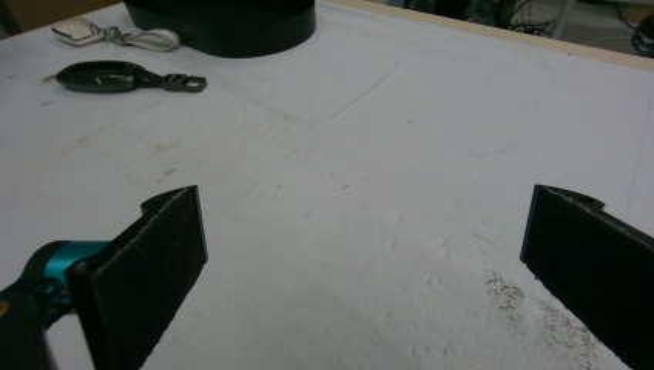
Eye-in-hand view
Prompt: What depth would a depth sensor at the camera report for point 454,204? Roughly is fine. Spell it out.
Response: Twenty-one centimetres.

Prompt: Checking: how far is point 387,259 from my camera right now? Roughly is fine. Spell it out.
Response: Eighteen centimetres.

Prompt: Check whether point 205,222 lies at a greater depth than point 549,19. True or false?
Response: False.

